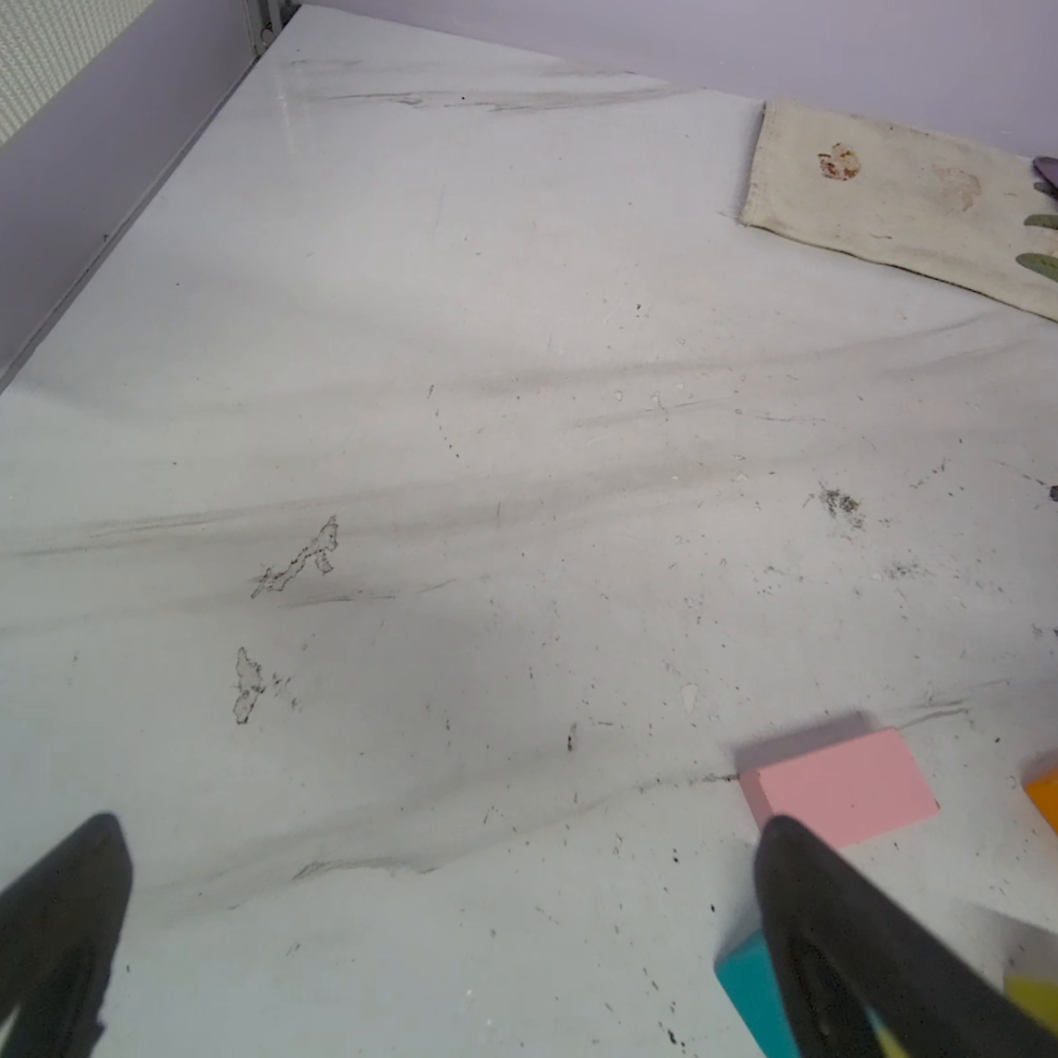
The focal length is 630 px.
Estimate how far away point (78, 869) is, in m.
0.083
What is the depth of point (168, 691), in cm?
24.8
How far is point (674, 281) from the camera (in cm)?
36.2
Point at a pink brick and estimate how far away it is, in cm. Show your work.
Position in the image: (856, 790)
Opposite edges: (756, 821), (921, 771)
Size in pixels = √((921 − 756)² + (821 − 771)²) = 172 px
Physical size ≈ 6.4 cm
Distance = focal length × physical size ÷ size in pixels = 630 × 6.4 ÷ 172 = 23.4 cm
